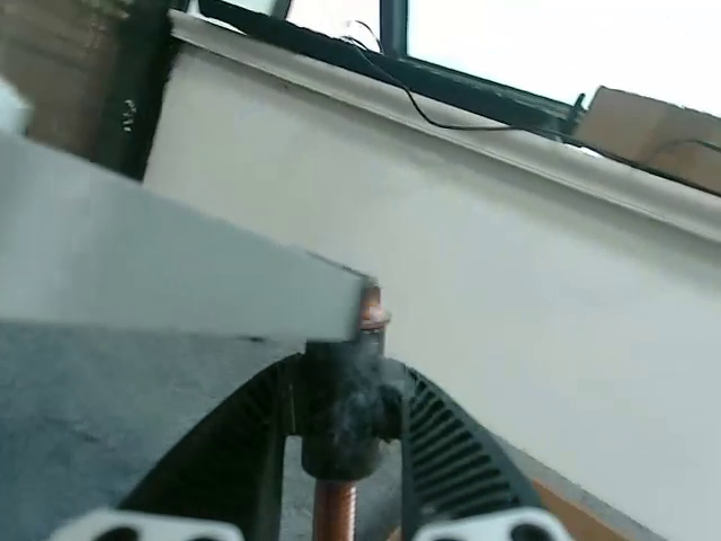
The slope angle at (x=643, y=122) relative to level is 88°.
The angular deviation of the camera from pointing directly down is 75°.
